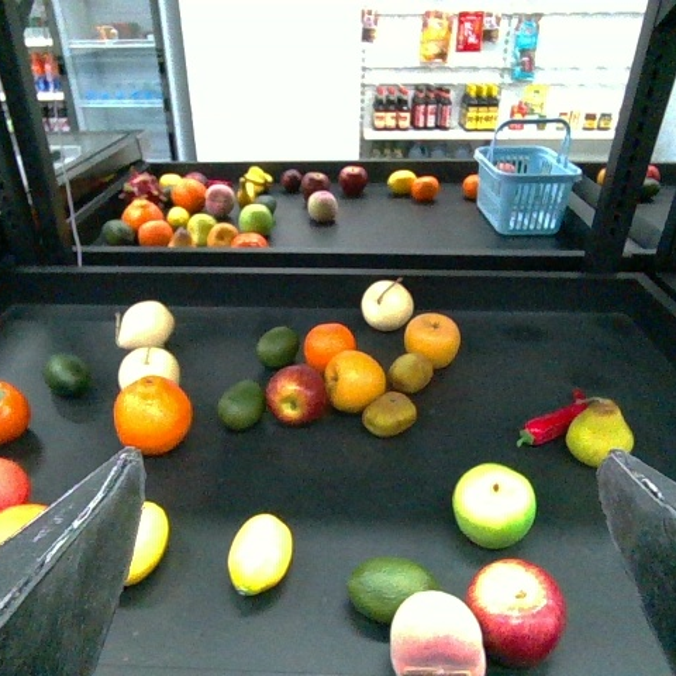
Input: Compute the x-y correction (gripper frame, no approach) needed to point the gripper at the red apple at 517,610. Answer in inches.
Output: 6.0 to the right, 13.7 down
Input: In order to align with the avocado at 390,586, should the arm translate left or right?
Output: right
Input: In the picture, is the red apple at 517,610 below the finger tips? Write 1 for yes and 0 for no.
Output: 1
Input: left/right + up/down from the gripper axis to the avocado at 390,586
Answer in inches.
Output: 2.1 to the right, 14.5 down
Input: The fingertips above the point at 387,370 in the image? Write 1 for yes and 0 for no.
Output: 0
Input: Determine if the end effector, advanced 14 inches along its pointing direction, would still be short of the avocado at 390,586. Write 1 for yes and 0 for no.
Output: 0
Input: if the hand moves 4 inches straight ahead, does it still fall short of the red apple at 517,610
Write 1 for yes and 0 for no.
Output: 1
